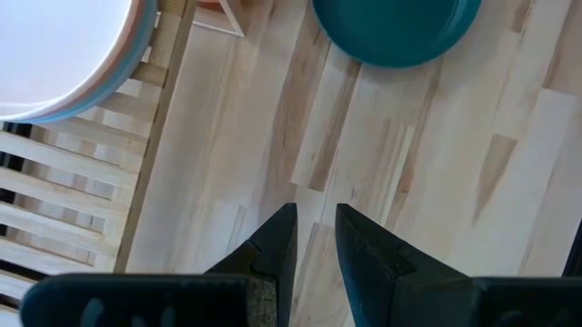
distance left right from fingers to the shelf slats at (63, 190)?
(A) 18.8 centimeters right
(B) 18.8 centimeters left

(B) 18.8 centimeters left

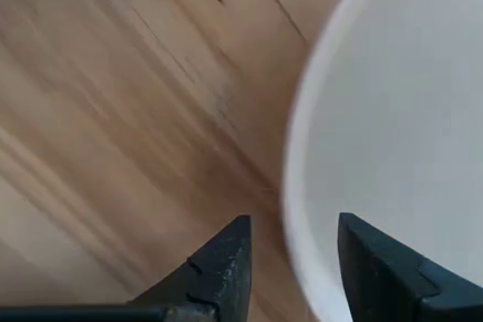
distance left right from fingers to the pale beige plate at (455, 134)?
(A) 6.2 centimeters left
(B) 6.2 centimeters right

(B) 6.2 centimeters right

